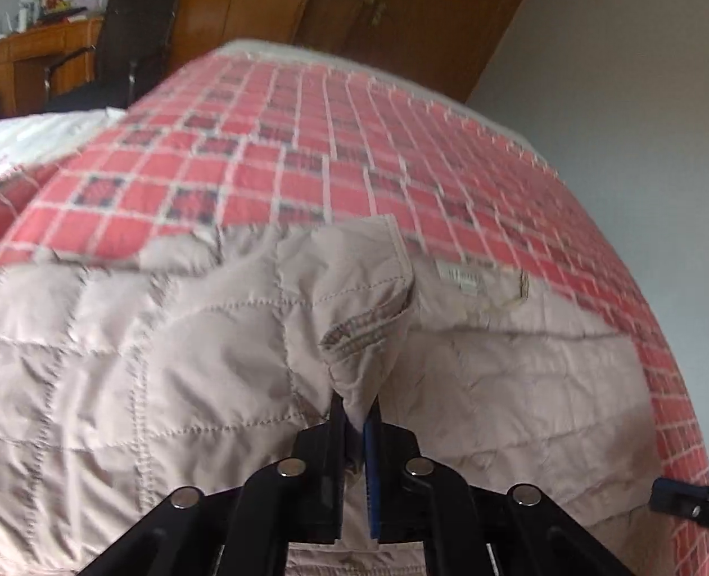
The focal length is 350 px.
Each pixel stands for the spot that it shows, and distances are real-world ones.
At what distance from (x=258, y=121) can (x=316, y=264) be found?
0.284 m

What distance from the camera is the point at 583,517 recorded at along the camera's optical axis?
0.179 meters

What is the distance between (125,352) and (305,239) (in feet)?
0.481

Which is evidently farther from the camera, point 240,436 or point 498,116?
point 498,116

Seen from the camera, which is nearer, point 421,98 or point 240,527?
point 240,527

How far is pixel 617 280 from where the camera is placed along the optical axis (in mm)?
542

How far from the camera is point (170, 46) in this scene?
137.6 centimetres

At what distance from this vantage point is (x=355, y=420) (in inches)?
4.08

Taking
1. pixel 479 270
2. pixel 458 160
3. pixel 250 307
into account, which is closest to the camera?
pixel 250 307

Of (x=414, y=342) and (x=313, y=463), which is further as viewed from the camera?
(x=414, y=342)

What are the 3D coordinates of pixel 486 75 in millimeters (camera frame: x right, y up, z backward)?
(1008, 1664, -2158)

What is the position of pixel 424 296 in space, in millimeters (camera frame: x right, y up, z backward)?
(54, -6, -267)

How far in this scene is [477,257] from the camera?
1.199 ft

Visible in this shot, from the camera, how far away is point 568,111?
4.497 ft

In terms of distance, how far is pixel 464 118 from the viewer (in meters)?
0.760

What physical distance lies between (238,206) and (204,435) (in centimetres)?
20.4

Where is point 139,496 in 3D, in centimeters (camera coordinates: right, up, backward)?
(-9.6, -9.0, -11.0)

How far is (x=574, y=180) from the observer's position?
1.321 meters

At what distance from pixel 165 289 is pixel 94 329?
0.053 meters

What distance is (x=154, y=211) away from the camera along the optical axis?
0.818 ft

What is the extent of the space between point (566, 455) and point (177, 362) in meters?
0.282

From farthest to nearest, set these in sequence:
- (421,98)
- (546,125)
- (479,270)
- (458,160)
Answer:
1. (546,125)
2. (421,98)
3. (458,160)
4. (479,270)

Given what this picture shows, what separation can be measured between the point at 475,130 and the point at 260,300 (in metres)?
0.785
